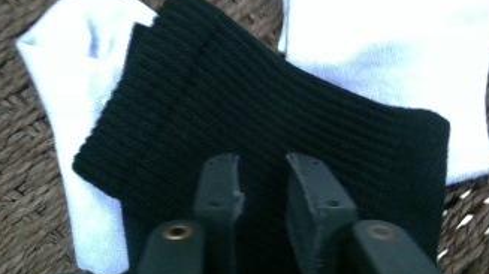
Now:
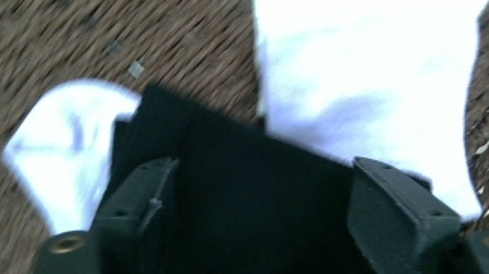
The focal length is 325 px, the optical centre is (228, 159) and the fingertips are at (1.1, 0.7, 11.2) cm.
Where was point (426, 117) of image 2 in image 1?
[449, 70]
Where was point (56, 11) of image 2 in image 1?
out of view
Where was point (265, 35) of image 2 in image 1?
out of view
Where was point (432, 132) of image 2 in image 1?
[454, 86]
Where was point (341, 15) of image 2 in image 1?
out of view
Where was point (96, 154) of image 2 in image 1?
[110, 66]
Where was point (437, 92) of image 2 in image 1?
[462, 44]
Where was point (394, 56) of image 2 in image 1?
[421, 1]
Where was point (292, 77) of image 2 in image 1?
[316, 14]
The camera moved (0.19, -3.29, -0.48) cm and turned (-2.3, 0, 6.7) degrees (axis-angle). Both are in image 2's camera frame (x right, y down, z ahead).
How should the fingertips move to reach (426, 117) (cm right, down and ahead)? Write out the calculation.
Same point in image 1: (449, 70)
Lens distortion: small
With the camera's turn undone = (449, 70) rotated by (2.3, 0, -6.7) degrees = (439, 30)
Disparity in y = 30 - 117 = -87 px
Pixels from centre = 30 - 159 = -129 px
Depth = (focal length · move down - pixels from centre · move ahead) / disparity = (325 · (-3.29) - (-129) · (-0.48)) / (-87) = (-1069.25 - 61.92) / (-87) = -1131.17 / (-87) = 13.0 cm
Right of the camera = (x - centre x) · depth / focal length = (426 - 228) · 13.0 / 325 = 7.9 cm
Down from the camera = (y - centre y) · depth / focal length = (117 - 159) · 13.0 / 325 = -1.7 cm
Offset = (right, down, depth) - fingertips = (7.9, -1.7, 13.0) - (1.1, 0.7, 11.2) = (6.8, -2.4, 1.8) cm
Between the fingers? no
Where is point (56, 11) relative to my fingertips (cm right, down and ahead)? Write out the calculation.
Same point in image 1: out of view, so can't triangulate
Estimated depth ≈ 12.5 cm
Right of the camera = (x - centre x) · depth / focal length = (56 - 228) · 12.5 / 325 = -6.6 cm
Down from the camera = (y - centre y) · depth / focal length = (11 - 159) · 12.5 / 325 = -5.7 cm
Offset = (right, down, depth) - fingertips = (-6.6, -5.7, 12.5) - (1.1, 0.7, 11.2) = (-7.7, -6.4, 1.3) cm
Between the fingers? no
